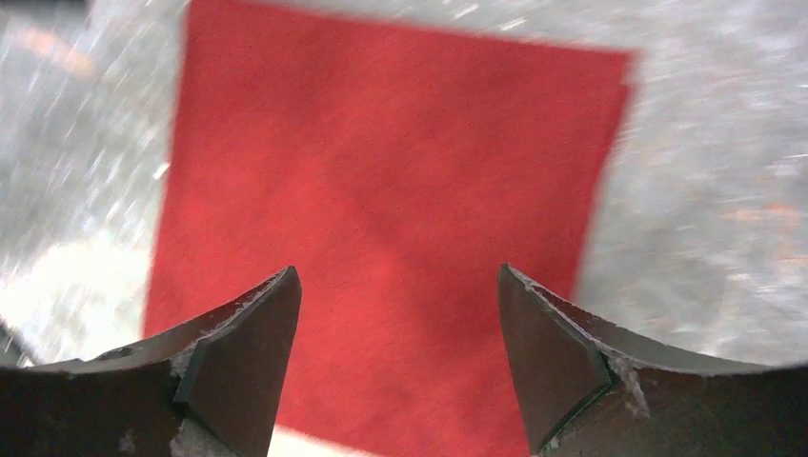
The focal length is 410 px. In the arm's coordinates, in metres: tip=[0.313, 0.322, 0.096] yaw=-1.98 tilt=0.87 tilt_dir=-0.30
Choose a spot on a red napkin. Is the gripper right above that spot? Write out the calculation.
Red napkin: at (391, 148)
Going straight down, the gripper lands at: (419, 255)
Error right in the picture ≈ -0.015 m
Error up in the picture ≈ 0.061 m
Picture right, in the arm's axes = (cos(yaw), sin(yaw)) = (cos(-1.98), sin(-1.98)) = (-0.398, -0.917)
Picture up, in the arm's axes = (-sin(yaw), cos(yaw)) = (0.917, -0.398)
Move = error right × picture right + error up × picture up = -0.015 × (-0.398, -0.917) + 0.061 × (0.917, -0.398) = (0.062, -0.011) m
New position = tip + move = (0.313, 0.322) + (0.062, -0.011) = (0.375, 0.311) m
Distance to move = √(0.062² + (-0.011)²) = 0.063 m
Lined up (within 0.02 m)? 0.063 ≥ 0.02, so no
